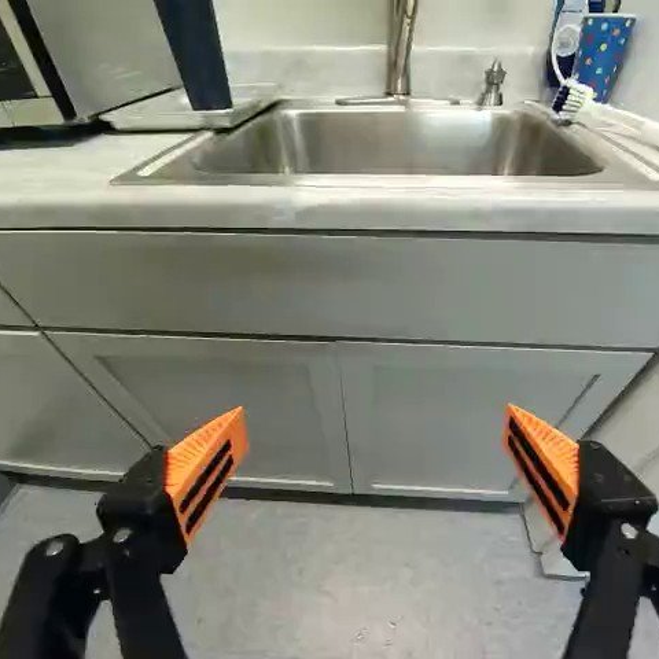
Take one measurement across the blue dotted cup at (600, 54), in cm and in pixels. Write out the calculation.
Physical size ≈ 9.1 cm
Edge pixels: (579, 49), (624, 60)
Apparent size = √((624 − 579)² + (60 − 49)²) = 46 px
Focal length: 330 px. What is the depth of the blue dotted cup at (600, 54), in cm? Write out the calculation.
Depth = focal length × physical size / apparent size = 330 × 9.1 / 46 = 65.3 cm
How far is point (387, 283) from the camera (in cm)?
39.8
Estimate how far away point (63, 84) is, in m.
0.426
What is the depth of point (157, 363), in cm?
53.4
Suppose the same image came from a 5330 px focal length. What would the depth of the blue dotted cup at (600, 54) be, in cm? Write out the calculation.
Depth = focal length × physical size / apparent size = 5330 × 9.1 / 46 = 1054.4 cm
